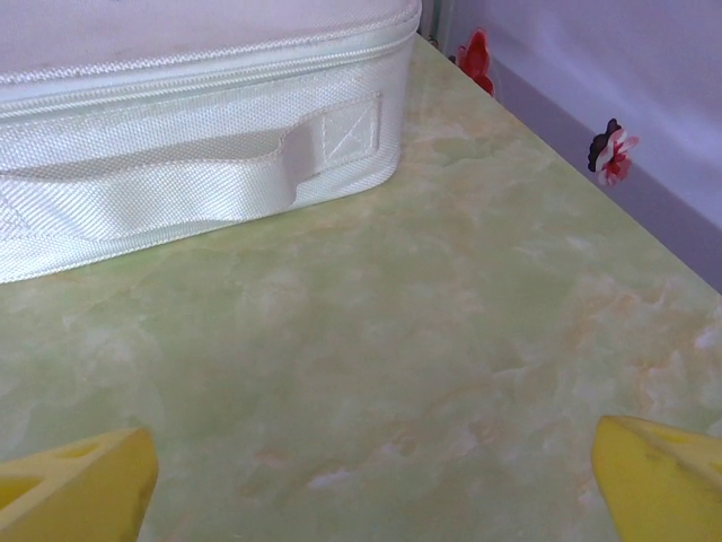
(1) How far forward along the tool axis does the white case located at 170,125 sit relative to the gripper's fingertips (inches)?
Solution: The white case located at 170,125 is 4.4 inches ahead.
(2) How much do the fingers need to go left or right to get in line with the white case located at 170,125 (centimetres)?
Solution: 7.8 centimetres left to line up with the white case located at 170,125.
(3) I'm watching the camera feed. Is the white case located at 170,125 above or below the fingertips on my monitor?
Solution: The white case located at 170,125 appears above the fingertips in the picture.
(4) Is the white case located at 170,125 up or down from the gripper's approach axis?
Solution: To aim directly at the white case located at 170,125, the end effector must shift, in its own frame, up.
